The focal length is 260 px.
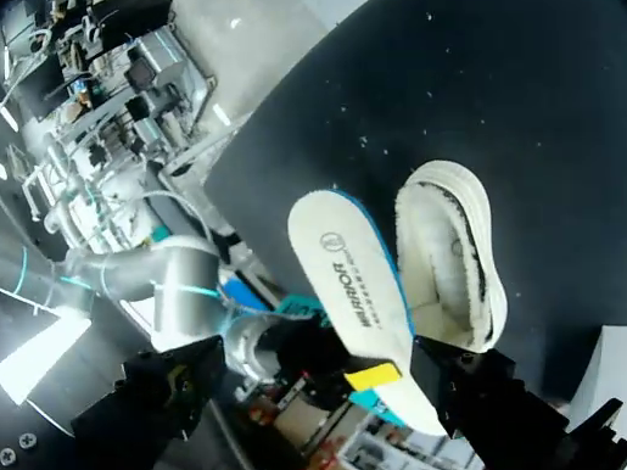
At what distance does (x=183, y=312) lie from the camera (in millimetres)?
300

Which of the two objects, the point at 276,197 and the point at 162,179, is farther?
the point at 162,179

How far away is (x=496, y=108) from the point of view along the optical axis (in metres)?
0.134

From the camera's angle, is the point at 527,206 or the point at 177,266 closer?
the point at 527,206

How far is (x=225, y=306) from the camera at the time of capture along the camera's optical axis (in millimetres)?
372

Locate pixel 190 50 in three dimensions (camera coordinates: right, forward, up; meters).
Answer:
(-0.860, 1.313, 1.316)

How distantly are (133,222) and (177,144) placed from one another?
6.023 ft

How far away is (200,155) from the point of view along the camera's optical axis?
126.4 centimetres

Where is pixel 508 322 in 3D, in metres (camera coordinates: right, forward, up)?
(0.258, 0.254, -0.110)

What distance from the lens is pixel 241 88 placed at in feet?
4.436

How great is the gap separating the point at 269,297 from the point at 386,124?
1423 mm

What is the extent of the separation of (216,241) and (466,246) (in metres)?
1.247

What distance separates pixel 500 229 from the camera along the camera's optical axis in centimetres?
19.5

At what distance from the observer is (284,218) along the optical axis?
0.467 m

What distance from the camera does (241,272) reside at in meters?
1.414

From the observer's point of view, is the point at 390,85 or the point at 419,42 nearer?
the point at 419,42

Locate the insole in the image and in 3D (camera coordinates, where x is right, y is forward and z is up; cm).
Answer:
(346, 289), at (2.0, 15.6, -3.3)

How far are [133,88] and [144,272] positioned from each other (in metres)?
1.685
